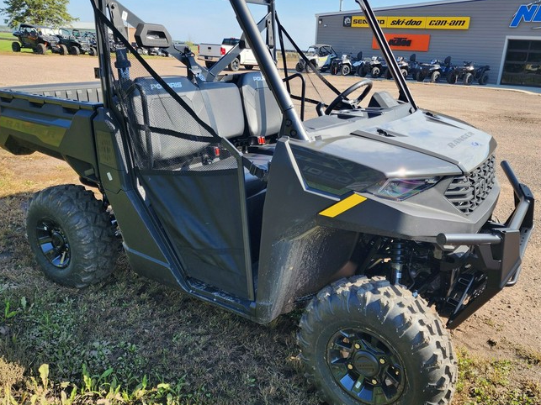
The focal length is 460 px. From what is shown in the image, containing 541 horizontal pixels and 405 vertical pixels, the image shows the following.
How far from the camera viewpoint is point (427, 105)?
1420 centimetres

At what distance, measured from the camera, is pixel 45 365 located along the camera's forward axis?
2.50m

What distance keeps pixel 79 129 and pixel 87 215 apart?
1.90 ft

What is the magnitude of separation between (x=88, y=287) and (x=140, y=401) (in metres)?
1.26

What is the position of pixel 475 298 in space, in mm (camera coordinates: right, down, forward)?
(994, 467, 2190)

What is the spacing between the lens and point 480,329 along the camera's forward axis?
9.93 ft

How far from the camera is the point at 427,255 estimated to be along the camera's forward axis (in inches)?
94.0

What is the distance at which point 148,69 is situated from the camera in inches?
104

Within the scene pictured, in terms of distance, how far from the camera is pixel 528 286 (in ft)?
11.7

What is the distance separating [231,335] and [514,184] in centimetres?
201

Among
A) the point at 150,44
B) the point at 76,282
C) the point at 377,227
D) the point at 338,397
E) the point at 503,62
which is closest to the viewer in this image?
the point at 377,227

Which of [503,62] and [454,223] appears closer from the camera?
[454,223]

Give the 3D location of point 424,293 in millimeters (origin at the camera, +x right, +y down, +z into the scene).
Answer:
(870, 516, 2572)

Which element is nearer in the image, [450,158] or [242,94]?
[450,158]

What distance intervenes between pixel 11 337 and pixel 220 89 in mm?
2055

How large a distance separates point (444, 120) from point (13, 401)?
2840 millimetres

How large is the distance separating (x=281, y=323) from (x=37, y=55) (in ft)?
92.7

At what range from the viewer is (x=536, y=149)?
8.41 meters

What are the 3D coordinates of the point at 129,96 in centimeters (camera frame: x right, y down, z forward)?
(-82, -62, 274)

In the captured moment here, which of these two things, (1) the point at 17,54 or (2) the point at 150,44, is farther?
(1) the point at 17,54

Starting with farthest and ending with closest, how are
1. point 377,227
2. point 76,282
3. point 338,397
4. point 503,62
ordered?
point 503,62 > point 76,282 > point 338,397 > point 377,227

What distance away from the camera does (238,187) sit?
2.33 metres

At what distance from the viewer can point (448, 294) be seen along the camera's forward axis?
2.48 metres
